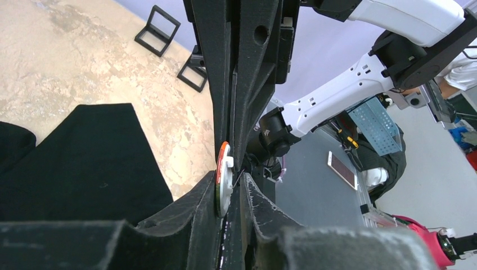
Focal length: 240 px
<question>Estimate how much forward motion is left before the fingertips come level with the fabric at [86, 177].</question>
<answer>11.0 cm</answer>
<question>Does the fabric at [86, 177] lie left or right of the jaws?</question>
<answer>left</answer>
